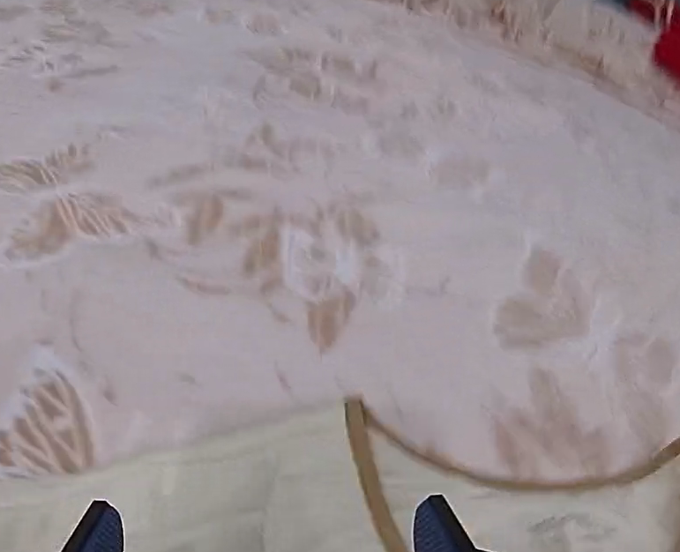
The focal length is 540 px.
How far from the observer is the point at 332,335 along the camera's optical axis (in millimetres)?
243

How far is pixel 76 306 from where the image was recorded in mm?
219

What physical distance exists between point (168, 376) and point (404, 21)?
0.768 metres

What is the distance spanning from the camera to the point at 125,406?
0.189 meters

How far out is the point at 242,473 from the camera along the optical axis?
18.1 centimetres

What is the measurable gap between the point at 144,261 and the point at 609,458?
0.245 metres

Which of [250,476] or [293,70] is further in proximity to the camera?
[293,70]

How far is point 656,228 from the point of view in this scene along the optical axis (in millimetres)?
454

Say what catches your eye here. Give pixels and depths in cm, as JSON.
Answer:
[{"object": "bed", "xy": [265, 187], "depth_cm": 32.5}]

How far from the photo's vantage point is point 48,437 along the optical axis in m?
0.169

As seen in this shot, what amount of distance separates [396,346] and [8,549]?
0.183 meters

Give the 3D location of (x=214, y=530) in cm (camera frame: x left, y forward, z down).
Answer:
(4.0, 16.2, 8.3)

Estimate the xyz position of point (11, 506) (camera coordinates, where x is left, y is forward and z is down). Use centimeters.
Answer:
(10.9, 14.5, 7.5)

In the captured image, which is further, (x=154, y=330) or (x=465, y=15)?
(x=465, y=15)

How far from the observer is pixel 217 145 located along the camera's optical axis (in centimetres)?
35.4

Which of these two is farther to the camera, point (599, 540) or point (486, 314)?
point (486, 314)

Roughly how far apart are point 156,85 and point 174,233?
8.29 inches

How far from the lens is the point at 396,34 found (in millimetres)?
721
